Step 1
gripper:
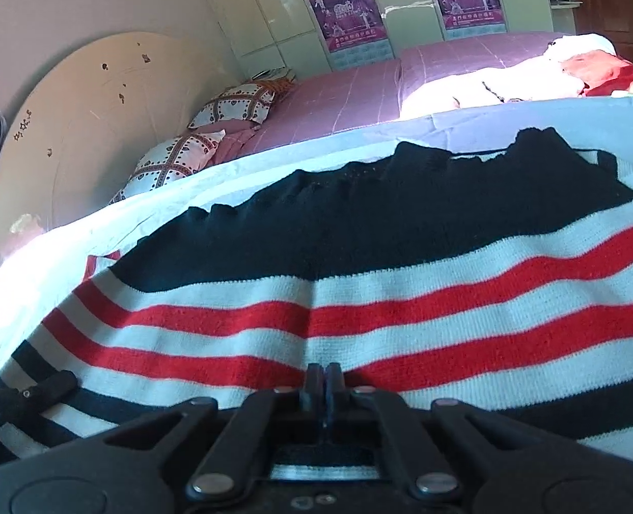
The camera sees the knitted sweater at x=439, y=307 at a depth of 160 mm.
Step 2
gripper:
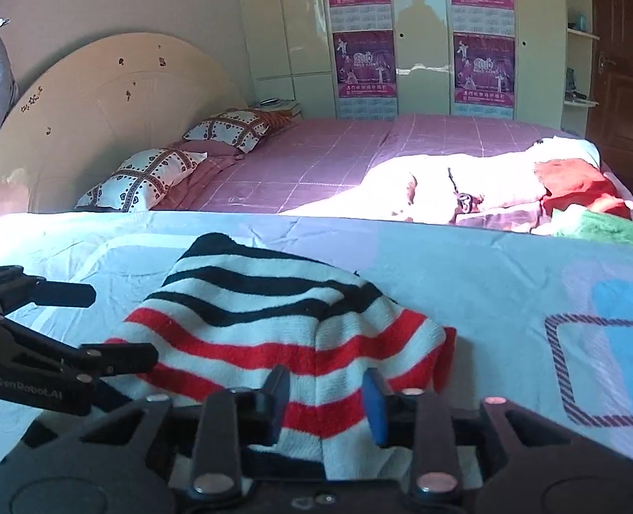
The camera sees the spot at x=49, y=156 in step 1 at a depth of 994 mm.
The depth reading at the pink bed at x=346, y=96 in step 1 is 1437 mm.
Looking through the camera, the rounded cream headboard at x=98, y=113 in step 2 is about 1259 mm away.
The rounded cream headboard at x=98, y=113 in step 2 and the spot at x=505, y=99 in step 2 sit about 2218 mm from each other.
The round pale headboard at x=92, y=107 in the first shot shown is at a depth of 1170 mm.
